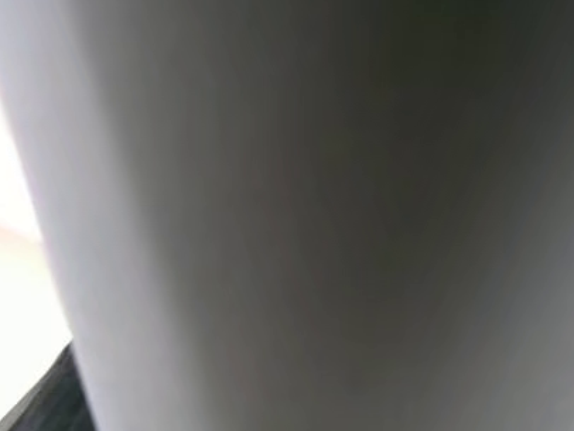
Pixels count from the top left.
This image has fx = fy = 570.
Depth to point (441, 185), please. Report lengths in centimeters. Approx. 4.8 centimeters
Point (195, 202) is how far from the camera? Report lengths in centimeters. Approx. 5.2 centimeters
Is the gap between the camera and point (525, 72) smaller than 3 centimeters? No
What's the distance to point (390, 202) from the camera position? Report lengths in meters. Approx. 0.048 meters
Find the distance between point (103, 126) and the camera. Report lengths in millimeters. Approx. 52 millimeters
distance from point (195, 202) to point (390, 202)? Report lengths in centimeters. Approx. 1.7 centimeters
